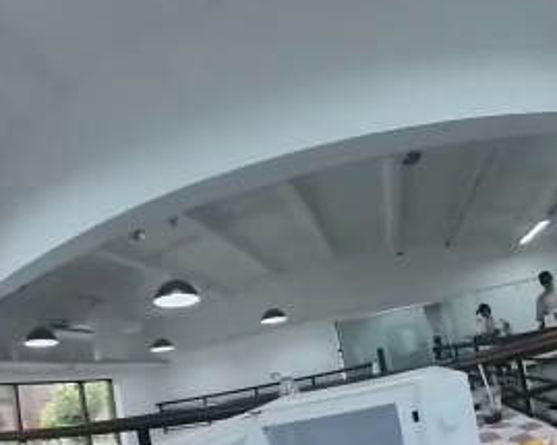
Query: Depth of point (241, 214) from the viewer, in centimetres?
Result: 417.4 cm.
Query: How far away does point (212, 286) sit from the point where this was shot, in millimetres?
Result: 5397 mm.
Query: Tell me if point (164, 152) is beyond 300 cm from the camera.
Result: No.
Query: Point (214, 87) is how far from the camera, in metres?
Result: 2.188 m.
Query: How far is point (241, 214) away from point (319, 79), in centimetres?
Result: 245.4 cm.
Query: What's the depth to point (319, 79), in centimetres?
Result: 195.2 cm.
